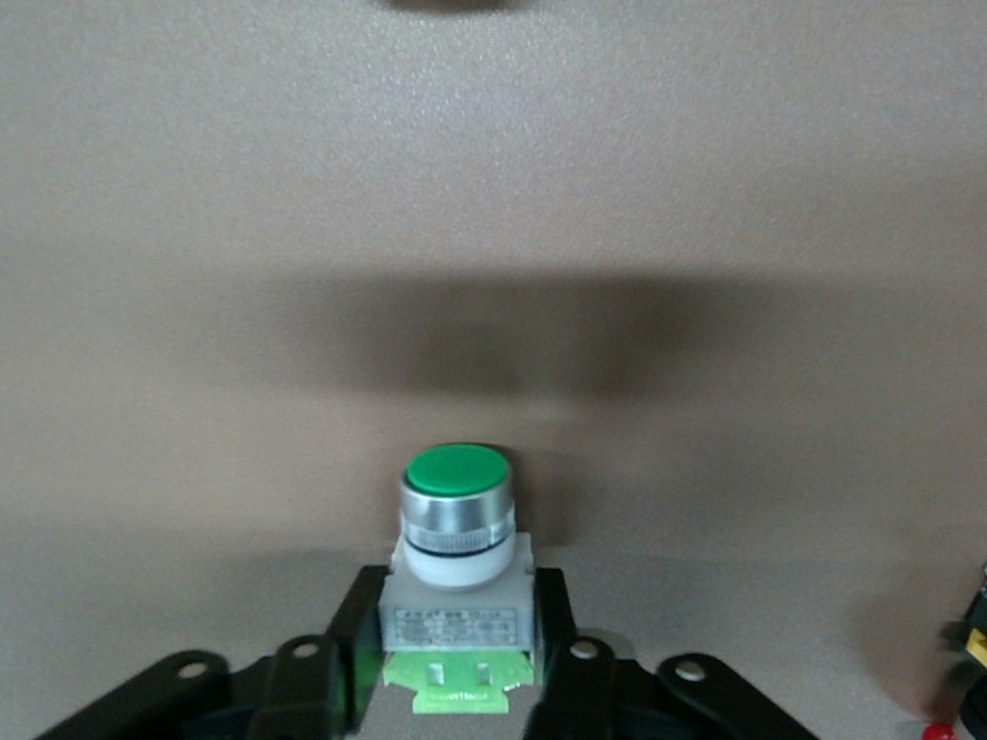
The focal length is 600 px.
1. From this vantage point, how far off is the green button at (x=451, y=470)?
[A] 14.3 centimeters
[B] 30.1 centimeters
[A] 14.3 centimeters
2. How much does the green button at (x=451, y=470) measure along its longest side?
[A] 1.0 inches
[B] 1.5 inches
[A] 1.0 inches
